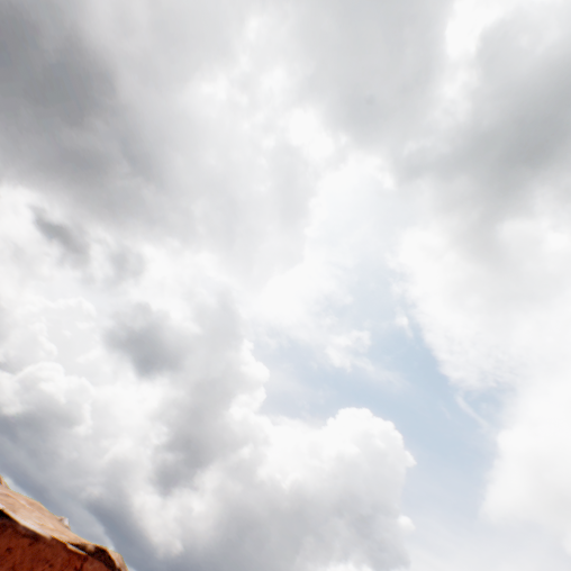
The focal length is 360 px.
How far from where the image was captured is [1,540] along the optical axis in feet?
33.5

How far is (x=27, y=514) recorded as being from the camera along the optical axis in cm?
1353

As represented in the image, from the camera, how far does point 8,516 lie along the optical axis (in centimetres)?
1067

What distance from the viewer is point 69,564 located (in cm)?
1203

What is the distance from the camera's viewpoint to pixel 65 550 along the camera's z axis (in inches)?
473

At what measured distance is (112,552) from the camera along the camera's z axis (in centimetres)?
1492
